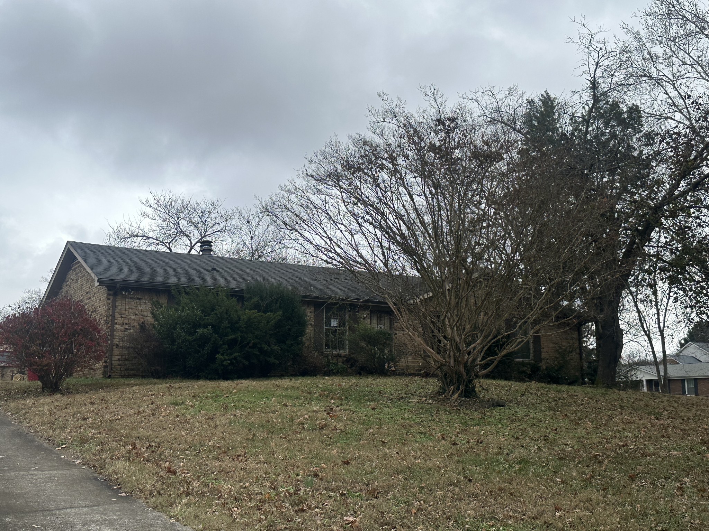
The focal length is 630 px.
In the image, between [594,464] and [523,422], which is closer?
[594,464]

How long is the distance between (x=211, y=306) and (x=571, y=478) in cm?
1268

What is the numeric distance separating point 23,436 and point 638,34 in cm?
1821

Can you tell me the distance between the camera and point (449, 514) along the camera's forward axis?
248 inches

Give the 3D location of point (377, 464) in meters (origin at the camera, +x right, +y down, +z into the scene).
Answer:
(0.29, 2.53, 8.00)

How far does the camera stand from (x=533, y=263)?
12711mm

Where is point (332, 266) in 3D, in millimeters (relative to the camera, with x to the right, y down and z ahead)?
(-477, 11, 13844)

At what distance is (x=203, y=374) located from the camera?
17.8 meters

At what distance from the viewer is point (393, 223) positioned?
1280cm

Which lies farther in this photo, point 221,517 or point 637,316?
point 637,316

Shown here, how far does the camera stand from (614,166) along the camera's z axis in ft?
60.0

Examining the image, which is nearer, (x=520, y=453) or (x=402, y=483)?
(x=402, y=483)

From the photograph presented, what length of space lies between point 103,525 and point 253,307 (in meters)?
13.9

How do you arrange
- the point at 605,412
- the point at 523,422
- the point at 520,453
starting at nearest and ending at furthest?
the point at 520,453, the point at 523,422, the point at 605,412

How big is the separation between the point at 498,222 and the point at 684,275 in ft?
27.3

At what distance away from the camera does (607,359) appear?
21859 mm

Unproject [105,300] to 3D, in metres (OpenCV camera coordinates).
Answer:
(-7.55, 1.06, 19.05)

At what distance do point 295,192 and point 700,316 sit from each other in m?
12.9

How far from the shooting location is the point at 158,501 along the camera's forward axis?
6.53 m

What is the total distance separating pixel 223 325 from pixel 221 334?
0.90 feet

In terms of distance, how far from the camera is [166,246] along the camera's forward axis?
37.2m

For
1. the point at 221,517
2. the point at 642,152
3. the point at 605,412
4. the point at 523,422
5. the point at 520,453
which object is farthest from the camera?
the point at 642,152

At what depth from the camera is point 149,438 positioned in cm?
920
